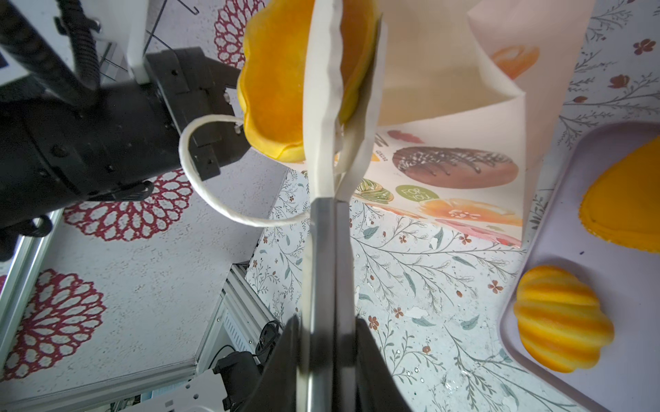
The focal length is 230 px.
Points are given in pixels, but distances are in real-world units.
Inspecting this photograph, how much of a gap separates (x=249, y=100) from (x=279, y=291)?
0.482 meters

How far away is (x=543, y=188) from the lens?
0.278m

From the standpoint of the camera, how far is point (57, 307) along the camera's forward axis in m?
0.421

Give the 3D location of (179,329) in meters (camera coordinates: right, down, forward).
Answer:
(-0.386, 0.316, 0.601)

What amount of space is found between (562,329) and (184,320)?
731 millimetres

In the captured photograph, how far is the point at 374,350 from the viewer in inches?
2.59

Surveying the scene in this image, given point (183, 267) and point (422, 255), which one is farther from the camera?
point (183, 267)

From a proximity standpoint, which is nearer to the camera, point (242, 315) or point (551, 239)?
point (551, 239)

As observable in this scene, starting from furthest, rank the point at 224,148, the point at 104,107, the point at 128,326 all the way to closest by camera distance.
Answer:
the point at 128,326 > the point at 224,148 > the point at 104,107

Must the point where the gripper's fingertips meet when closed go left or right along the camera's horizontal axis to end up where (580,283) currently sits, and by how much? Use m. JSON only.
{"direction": "right", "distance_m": 0.247}

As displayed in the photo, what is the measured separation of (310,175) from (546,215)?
0.317 m

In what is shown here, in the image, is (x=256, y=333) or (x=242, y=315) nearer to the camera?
(x=256, y=333)

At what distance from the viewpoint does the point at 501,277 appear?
0.932ft

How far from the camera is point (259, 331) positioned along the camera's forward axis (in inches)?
20.36

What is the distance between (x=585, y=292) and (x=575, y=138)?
16.7 cm

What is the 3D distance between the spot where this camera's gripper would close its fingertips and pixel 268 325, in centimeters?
46.2

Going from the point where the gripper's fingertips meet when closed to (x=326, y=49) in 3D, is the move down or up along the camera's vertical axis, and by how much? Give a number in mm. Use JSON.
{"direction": "up", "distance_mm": 94}

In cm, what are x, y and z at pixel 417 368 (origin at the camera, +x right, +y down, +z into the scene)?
(12.3, 21.7, 31.7)

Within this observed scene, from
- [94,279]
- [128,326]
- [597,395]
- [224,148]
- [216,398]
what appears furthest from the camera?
[128,326]

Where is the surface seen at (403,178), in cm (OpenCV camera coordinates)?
(6.1, -1.7, 18.6)

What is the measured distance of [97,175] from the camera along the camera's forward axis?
0.121 m

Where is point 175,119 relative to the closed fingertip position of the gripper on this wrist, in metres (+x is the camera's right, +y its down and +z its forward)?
(-0.082, -0.092, 0.031)

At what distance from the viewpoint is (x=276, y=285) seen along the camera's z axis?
0.520 meters

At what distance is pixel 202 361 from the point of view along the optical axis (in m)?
0.633

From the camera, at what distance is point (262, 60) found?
0.095 m

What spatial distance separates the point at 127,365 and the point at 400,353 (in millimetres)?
625

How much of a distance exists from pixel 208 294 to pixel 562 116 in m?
0.779
